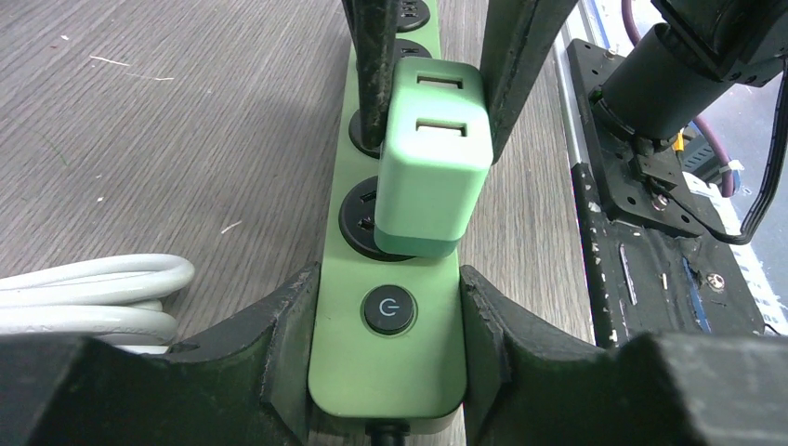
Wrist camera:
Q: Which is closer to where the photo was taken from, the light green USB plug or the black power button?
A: light green USB plug
